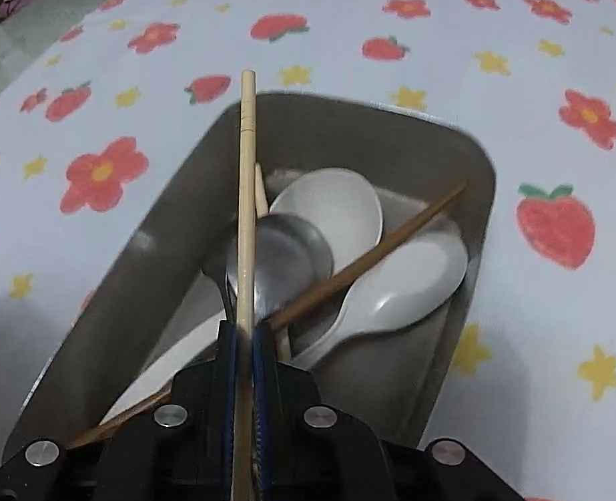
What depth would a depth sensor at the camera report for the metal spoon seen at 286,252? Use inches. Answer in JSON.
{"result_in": 6.8}
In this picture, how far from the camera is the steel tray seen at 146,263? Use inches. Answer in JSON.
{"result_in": 6.2}
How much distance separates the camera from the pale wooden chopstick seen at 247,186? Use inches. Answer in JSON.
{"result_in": 5.3}
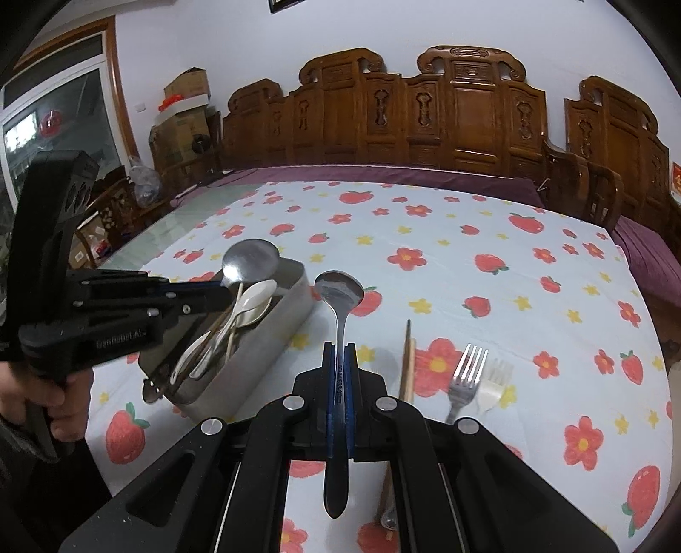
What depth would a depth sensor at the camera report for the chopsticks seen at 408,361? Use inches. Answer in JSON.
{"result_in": 9.5}
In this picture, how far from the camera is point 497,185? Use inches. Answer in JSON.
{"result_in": 33.4}
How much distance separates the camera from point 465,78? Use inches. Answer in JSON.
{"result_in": 31.6}
